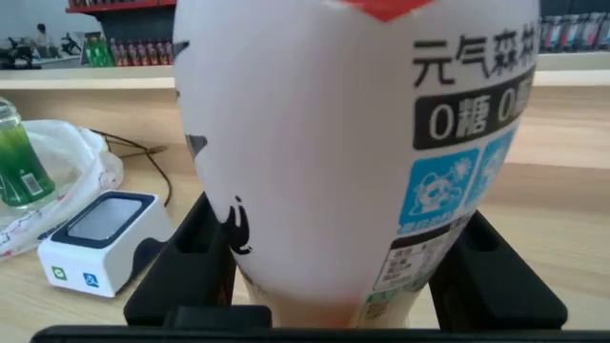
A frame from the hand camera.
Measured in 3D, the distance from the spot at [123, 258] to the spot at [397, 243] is 35.9 centimetres.
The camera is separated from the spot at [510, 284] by 7.1 centimetres.
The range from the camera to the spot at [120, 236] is 33.9 centimetres.
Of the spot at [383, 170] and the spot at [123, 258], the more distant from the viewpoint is the spot at [123, 258].
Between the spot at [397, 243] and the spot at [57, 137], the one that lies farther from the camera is the spot at [57, 137].
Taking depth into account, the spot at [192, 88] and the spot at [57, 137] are 64.4 centimetres apart.
